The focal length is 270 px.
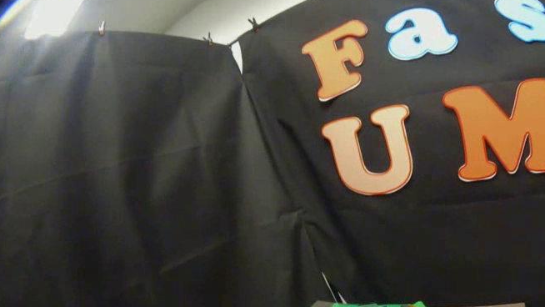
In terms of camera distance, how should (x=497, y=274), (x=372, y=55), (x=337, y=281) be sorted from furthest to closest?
(x=337, y=281) → (x=372, y=55) → (x=497, y=274)

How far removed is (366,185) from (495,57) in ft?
2.472

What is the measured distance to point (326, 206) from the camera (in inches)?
46.65

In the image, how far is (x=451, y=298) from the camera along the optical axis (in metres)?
0.769

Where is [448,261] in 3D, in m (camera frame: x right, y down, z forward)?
(0.646, 0.442, 0.780)

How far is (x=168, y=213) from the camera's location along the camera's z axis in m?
0.859

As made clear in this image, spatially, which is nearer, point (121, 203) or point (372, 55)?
point (121, 203)

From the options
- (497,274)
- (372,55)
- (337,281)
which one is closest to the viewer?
(497,274)

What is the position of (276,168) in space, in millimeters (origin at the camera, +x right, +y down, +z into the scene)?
(16, 79, 1238)

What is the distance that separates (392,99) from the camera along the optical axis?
914mm

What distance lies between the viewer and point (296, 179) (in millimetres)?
1245

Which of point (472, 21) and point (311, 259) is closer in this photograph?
point (472, 21)

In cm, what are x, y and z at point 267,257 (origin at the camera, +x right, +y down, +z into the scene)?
(-3.5, 48.2, 104.9)

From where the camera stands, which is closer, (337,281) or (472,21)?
(472,21)

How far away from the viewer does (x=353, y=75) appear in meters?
1.018

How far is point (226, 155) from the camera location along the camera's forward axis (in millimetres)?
1097

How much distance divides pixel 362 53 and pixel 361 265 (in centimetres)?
106.4

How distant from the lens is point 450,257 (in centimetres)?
77.8

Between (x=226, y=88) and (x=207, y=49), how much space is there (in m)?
0.268

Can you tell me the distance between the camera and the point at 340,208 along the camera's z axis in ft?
3.696

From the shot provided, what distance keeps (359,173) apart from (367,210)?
6.91 inches

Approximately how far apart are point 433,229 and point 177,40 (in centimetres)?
143.3

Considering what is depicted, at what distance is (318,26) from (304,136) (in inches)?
23.58
